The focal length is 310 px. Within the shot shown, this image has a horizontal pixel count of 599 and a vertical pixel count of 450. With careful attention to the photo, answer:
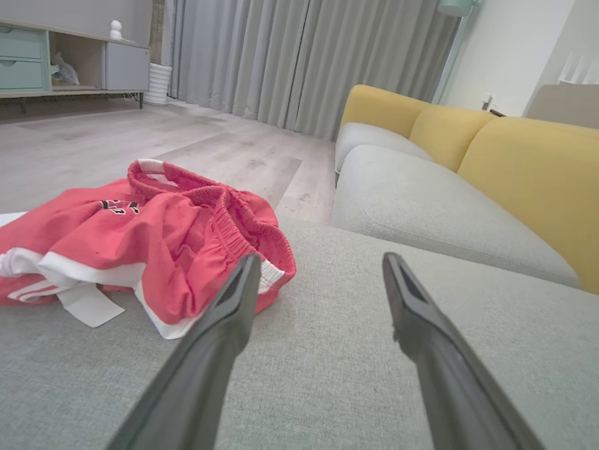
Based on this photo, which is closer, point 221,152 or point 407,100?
point 221,152

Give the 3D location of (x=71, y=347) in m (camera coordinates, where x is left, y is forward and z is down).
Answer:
(0.150, 0.201, 0.080)

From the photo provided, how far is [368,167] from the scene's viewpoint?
1073 millimetres

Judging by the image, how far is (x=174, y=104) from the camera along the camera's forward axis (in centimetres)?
343.9

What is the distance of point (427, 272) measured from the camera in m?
0.39

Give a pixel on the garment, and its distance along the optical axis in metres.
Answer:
(126, 243), 0.204 metres

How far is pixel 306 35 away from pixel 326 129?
1.01 metres

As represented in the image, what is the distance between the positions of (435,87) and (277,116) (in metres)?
1.87

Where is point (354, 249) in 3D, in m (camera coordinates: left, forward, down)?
(-0.073, 0.402, 0.033)

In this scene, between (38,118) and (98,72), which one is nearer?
(38,118)

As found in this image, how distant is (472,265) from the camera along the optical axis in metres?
0.44

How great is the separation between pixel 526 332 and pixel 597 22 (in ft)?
6.92

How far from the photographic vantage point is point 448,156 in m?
1.75

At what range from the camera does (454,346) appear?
0.211ft

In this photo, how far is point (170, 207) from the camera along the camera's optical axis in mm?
249

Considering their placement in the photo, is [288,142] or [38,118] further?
[288,142]

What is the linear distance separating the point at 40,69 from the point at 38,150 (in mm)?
638

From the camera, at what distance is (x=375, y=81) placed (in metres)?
3.48
